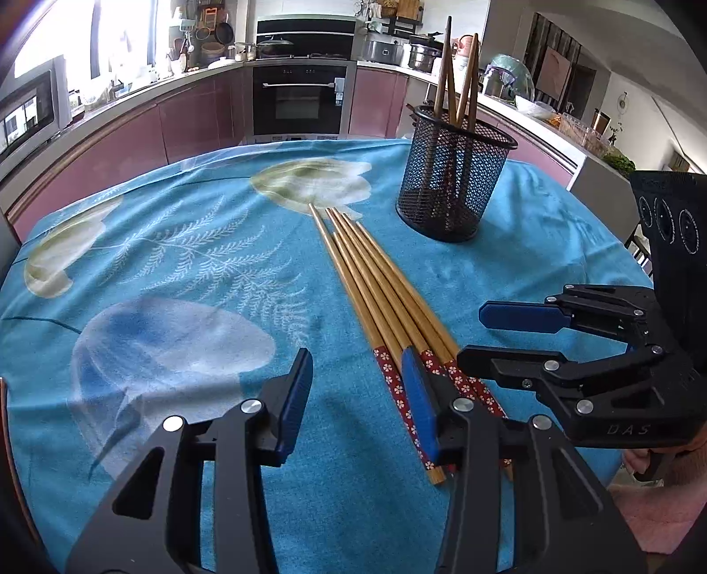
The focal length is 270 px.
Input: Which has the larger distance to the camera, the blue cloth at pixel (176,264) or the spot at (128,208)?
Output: spot at (128,208)
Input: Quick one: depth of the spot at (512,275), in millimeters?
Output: 204
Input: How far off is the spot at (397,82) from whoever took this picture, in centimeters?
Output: 174.5
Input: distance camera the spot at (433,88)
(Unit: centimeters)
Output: 129.1
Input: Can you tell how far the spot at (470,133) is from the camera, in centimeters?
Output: 14.9
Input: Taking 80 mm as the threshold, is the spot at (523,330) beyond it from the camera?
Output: yes
